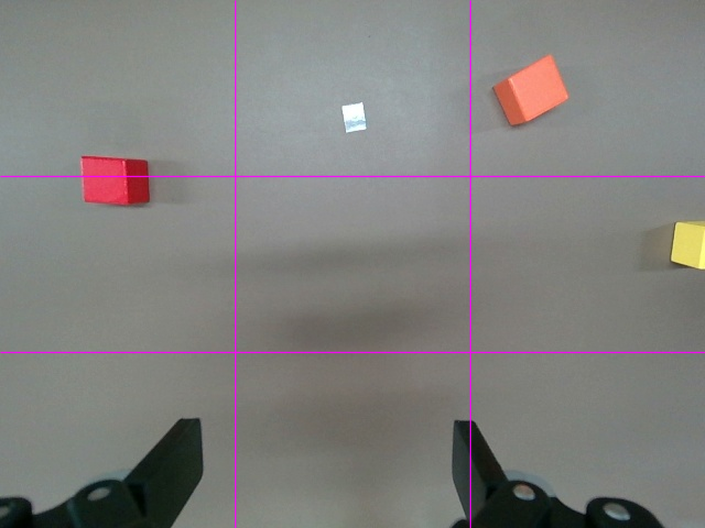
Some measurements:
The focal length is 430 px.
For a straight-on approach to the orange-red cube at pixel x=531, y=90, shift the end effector 0.192 metres to the right and 0.222 metres up.
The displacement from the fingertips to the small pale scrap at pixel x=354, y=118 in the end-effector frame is 0.008 metres to the right, 0.206 metres up and 0.343 metres forward.
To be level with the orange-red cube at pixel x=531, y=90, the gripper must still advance 0.297 metres.
